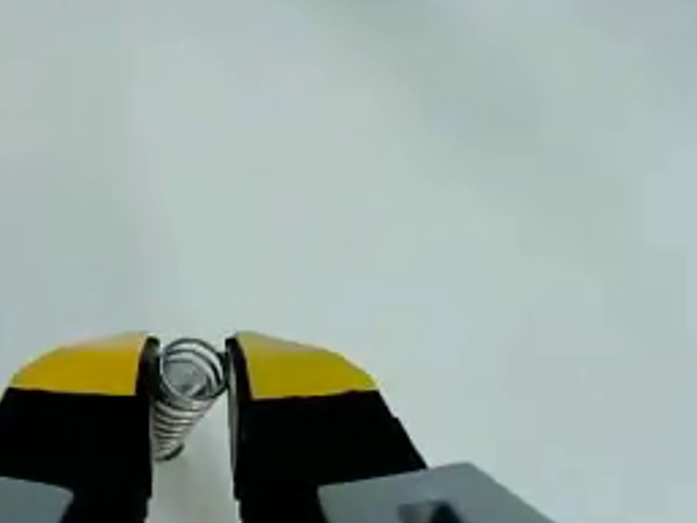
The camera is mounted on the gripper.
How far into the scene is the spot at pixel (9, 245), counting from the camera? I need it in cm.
Roughly 17.9 centimeters
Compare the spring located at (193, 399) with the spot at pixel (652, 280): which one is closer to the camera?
The spring located at (193, 399)
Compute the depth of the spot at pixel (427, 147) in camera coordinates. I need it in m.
Roughly 0.306 meters
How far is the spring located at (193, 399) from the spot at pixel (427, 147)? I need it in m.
Roughly 0.219 meters
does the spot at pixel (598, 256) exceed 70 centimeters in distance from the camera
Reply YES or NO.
NO
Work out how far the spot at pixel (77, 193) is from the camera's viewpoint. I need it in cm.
Roughly 20.3 centimeters
